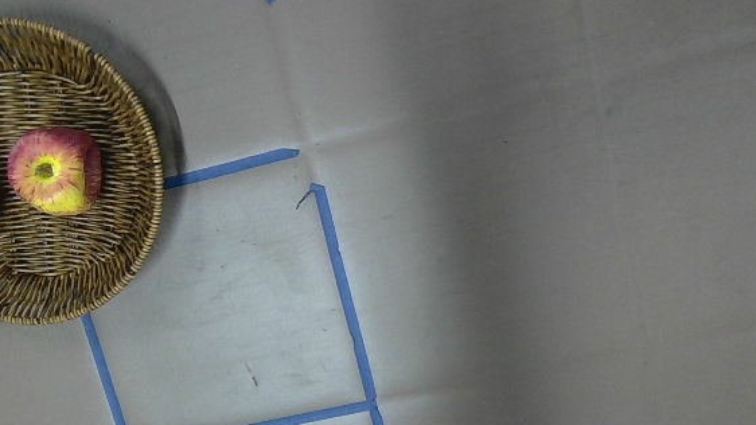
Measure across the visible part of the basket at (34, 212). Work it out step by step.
Real size ≈ 24.8 cm
Edges: (34, 23), (34, 323)
Size in pixels = 323 - 23 = 300 px
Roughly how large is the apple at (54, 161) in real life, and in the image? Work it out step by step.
Real size ≈ 6.8 cm
Edges: (54, 127), (54, 214)
Size in pixels = 214 - 127 = 87 px
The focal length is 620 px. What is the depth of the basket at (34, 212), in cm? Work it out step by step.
Distance from the camera = focal length × real size / size in pixels = 620 × 24.8 / 300 = 51.3 cm
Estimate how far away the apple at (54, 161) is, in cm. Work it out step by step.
Distance from the camera = focal length × real size / size in pixels = 620 × 6.8 / 87 = 48.5 cm
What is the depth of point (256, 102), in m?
0.526
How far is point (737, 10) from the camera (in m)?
0.486
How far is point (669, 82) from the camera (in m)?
0.499
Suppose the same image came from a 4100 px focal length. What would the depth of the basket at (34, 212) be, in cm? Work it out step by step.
Distance from the camera = focal length × real size / size in pixels = 4100 × 24.8 / 300 = 338.9 cm
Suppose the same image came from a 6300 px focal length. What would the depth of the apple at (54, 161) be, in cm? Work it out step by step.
Distance from the camera = focal length × real size / size in pixels = 6300 × 6.8 / 87 = 492.4 cm
